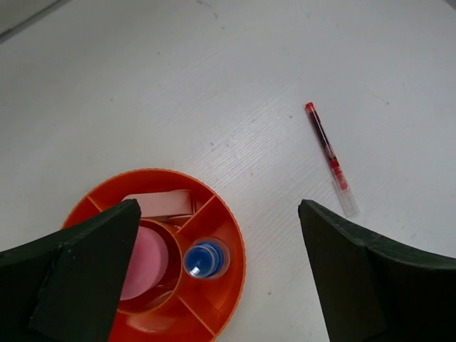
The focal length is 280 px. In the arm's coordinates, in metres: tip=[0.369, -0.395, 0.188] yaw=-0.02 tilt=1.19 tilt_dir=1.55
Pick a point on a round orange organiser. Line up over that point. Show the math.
Round orange organiser: pixel (194, 299)
Going straight down, the gripper lands at: (223, 226)
Gap right in the picture: about -0.024 m
Gap up in the picture: about -0.058 m
Picture right, in the arm's axes = (cos(yaw), sin(yaw)) = (cos(-0.02), sin(-0.02)) = (1.000, -0.020)
Picture up, in the arm's axes = (-sin(yaw), cos(yaw)) = (0.020, 1.000)
Move = gap right * picture right + gap up * picture up = -0.024 * (1.000, -0.020) + (-0.058) * (0.020, 1.000) = (-0.025, -0.058) m
Goal = tip + move = (0.369, -0.395) + (-0.025, -0.058) = (0.344, -0.453) m
Distance to move = sqrt((-0.025)^2 + (-0.058)^2) = 0.063 m
Lined up before the move (within 0.02 m)? 0.063 >= 0.02, so no
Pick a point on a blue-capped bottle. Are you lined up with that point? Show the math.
Blue-capped bottle: pixel (206, 259)
Going straight down, the gripper lands at: (223, 226)
Gap right in the picture: about -0.008 m
Gap up in the picture: about -0.027 m
Picture right, in the arm's axes = (cos(yaw), sin(yaw)) = (cos(-0.02), sin(-0.02)) = (1.000, -0.020)
Picture up, in the arm's axes = (-sin(yaw), cos(yaw)) = (0.020, 1.000)
Move = gap right * picture right + gap up * picture up = -0.008 * (1.000, -0.020) + (-0.027) * (0.020, 1.000) = (-0.009, -0.027) m
Goal = tip + move = (0.369, -0.395) + (-0.009, -0.027) = (0.360, -0.422) m
Distance to move = sqrt((-0.009)^2 + (-0.027)^2) = 0.028 m
Lined up (within 0.02 m)? 0.028 >= 0.02, so no
